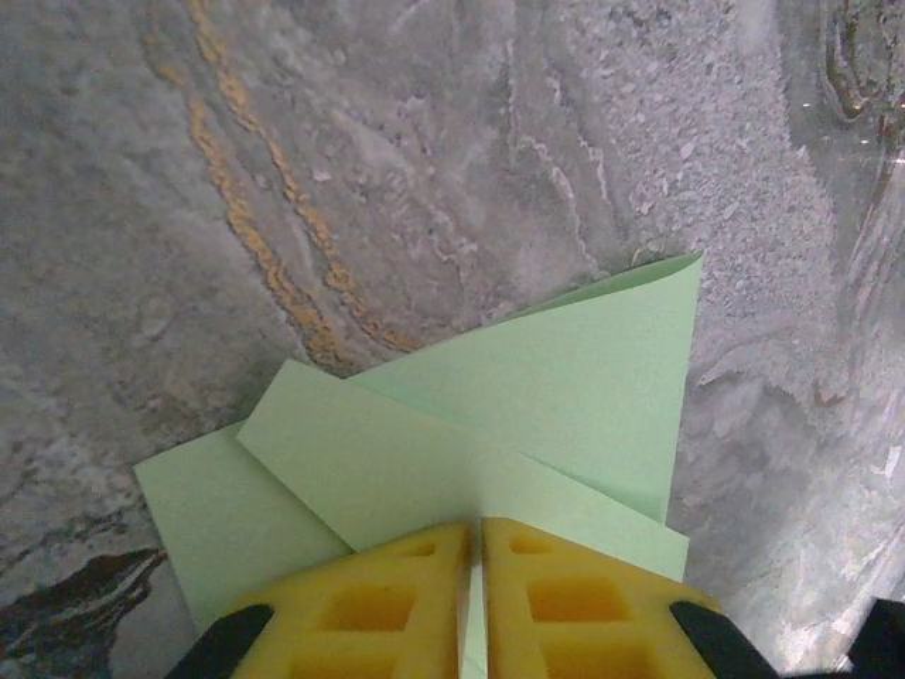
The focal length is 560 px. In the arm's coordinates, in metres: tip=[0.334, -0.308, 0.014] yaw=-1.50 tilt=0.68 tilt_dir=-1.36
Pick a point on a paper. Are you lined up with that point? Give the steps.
Paper: at (566, 384)
Spot straight below the gripper: (465, 547)
Error right in the picture ≈ 0.020 m
Error up in the picture ≈ 0.026 m
Picture right, in the arm's axes = (cos(yaw), sin(yaw)) = (cos(-1.50), sin(-1.50)) = (0.071, -0.997)
Picture up, in the arm's axes = (-sin(yaw), cos(yaw)) = (0.997, 0.071)
Move = error right × picture right + error up × picture up = 0.020 × (0.071, -0.997) + 0.026 × (0.997, 0.071) = (0.027, -0.018) m
Goal = tip + move = (0.334, -0.308) + (0.027, -0.018) = (0.361, -0.326) m
Distance to move = √(0.027² + (-0.018)²) = 0.032 m
Lined up (within 0.02 m)? 0.032 ≥ 0.02, so no
